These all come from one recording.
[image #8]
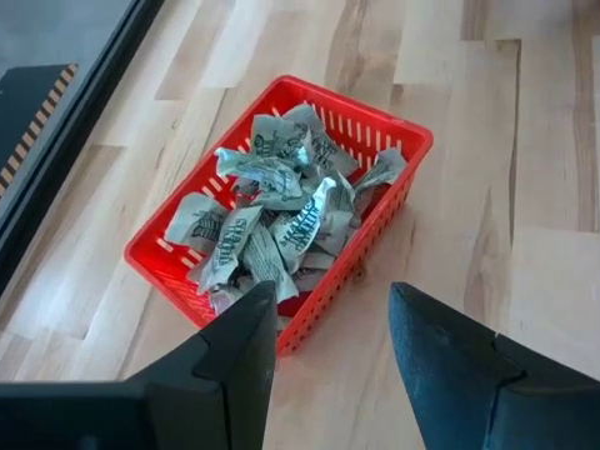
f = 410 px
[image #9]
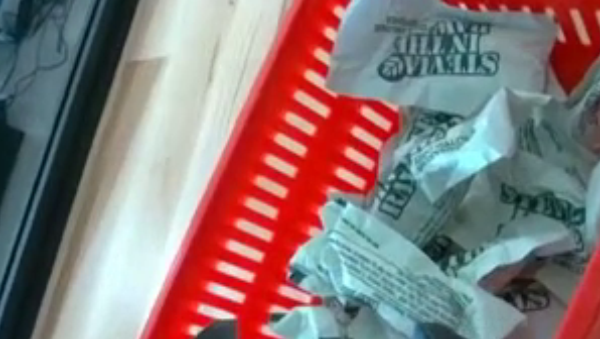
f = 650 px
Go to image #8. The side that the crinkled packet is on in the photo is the left.
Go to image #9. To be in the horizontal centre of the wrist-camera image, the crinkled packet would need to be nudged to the left.
